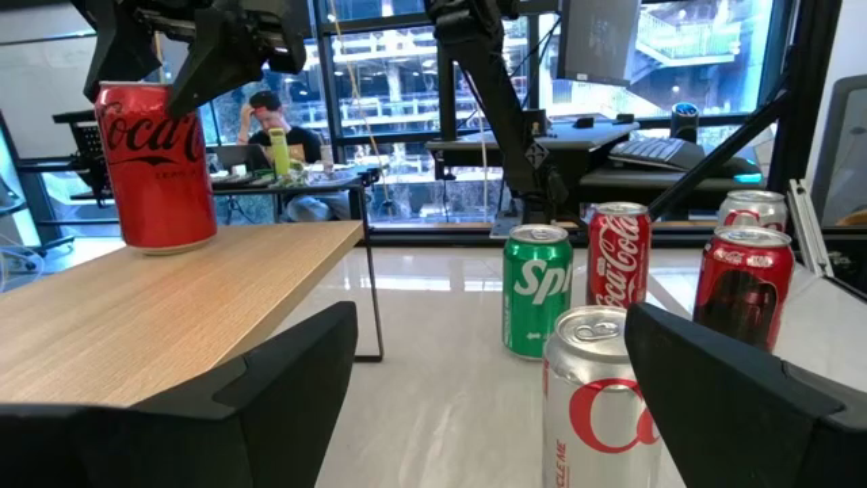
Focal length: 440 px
Seen from the camera, does reaching the red-sided can located at (618, 248) from its left put the hand between the red can located at (152, 141) and the red-sided can located at (618, 248)?
[a] yes [b] no
=> a
Of the red can located at (152, 141) or the silver-topped can located at (753, 208), which would a right-moving sweep hit last?
[a] the silver-topped can [b] the red can
=> a
Which way, left or right in the camera view, would the silver-topped can located at (753, 208) need to slide to close the horizontal gap with the red-sided can located at (618, 248)?
[a] right [b] left
=> b
Which of the red can located at (152, 141) or the green can located at (537, 255) sits with a smaller gap to the image's upper border?
[a] the red can [b] the green can
=> a
